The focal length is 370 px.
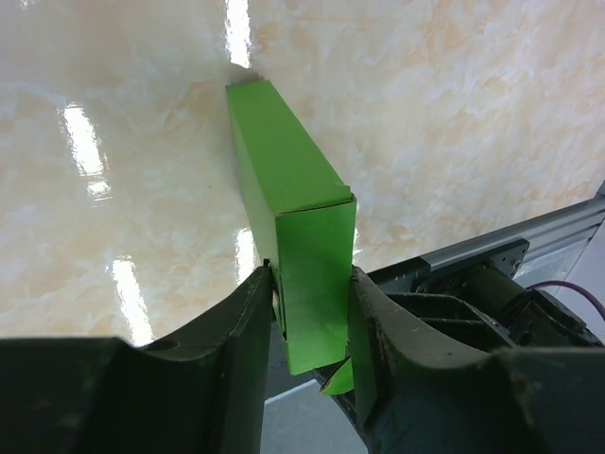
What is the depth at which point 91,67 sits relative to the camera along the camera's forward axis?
16.6 centimetres

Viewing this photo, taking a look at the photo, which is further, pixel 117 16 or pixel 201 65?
pixel 201 65

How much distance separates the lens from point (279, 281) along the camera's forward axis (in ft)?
0.397

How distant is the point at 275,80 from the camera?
212mm

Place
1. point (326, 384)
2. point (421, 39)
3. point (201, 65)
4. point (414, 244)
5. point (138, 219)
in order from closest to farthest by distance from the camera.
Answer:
point (326, 384), point (201, 65), point (138, 219), point (421, 39), point (414, 244)

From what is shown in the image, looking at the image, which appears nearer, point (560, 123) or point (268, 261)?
point (268, 261)

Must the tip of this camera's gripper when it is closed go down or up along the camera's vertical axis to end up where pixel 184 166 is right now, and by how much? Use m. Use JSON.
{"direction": "up", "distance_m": 0.054}

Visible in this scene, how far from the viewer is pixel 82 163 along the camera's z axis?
0.186 meters

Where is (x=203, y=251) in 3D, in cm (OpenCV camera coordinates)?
(-7.1, 1.6, 25.4)

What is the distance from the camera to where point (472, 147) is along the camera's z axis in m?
0.333

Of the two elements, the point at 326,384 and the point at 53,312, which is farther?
the point at 53,312

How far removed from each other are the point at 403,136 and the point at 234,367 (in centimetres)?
24.6

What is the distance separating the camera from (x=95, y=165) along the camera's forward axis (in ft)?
0.624

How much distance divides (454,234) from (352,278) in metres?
0.308

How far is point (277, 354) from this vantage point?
0.354 m

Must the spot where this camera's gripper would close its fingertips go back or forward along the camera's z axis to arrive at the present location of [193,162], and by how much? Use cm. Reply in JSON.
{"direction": "forward", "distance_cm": 6.6}

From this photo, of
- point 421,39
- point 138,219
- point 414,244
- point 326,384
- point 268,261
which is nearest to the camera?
point 268,261

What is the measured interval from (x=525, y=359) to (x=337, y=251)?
85 mm

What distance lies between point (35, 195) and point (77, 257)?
44 millimetres

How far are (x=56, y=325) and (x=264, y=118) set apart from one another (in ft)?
0.629

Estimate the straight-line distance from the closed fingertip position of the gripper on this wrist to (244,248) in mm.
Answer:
129

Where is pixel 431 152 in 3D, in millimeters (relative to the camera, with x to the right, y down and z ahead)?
(105, -63, 310)

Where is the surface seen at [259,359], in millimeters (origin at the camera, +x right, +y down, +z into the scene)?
(-14, 39, 110)

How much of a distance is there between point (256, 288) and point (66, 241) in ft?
0.487

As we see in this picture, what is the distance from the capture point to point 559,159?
42.2 cm

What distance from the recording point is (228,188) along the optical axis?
0.774 ft

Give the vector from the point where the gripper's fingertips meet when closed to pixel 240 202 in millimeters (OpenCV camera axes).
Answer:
(-45, -36, 97)
